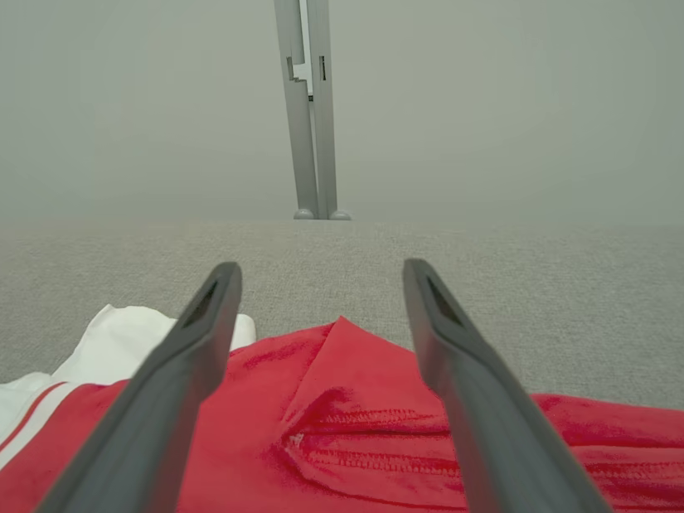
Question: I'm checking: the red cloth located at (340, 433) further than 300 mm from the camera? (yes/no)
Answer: No

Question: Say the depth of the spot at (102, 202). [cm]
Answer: ~83.1 cm

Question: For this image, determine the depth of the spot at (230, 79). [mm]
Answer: ~668 mm

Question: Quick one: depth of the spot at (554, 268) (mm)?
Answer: ~354 mm

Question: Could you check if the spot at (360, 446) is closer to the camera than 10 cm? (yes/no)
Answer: No

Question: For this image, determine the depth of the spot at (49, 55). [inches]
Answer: ~26.7 in

